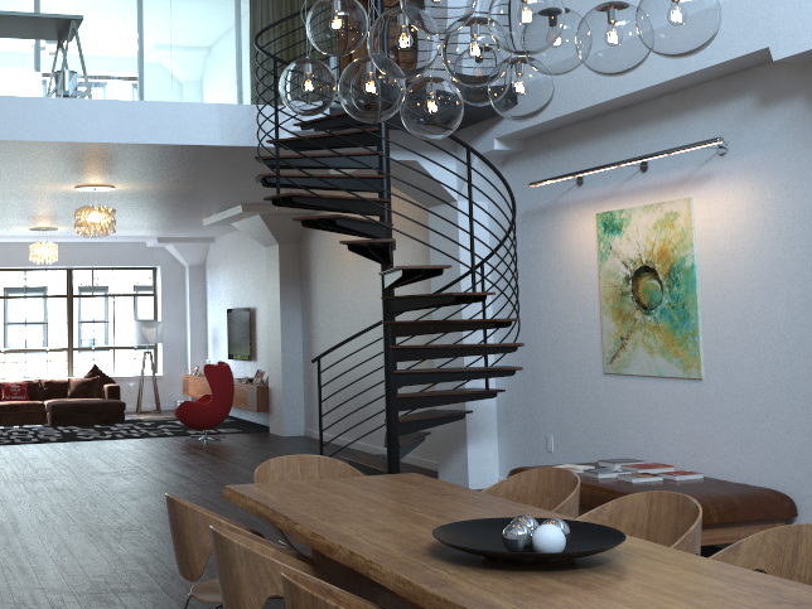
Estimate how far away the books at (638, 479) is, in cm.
705.2
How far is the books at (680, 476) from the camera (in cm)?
711.0
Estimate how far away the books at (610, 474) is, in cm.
728.7
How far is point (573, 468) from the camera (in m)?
7.560
